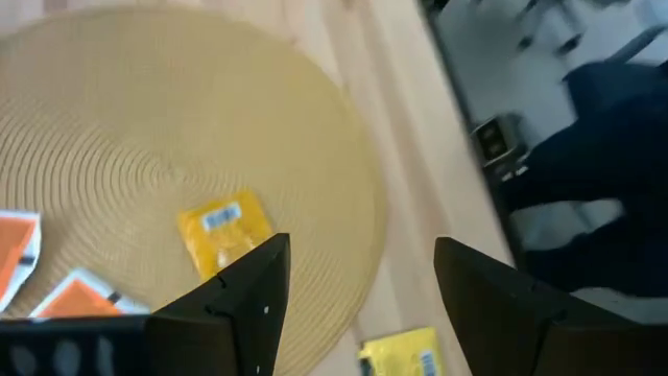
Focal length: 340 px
Q: Suppose the orange-red packet near (19, 224) gets towed away from the yellow tea packet near (223, 228). Which side of the orange-red packet near (19, 224) is at the front, right or left?
(A) left
(B) right
A: (A) left
Q: Does the yellow tea packet near (223, 228) come after or before the image centre in a left-to-right scan?
(A) after
(B) before
A: (B) before
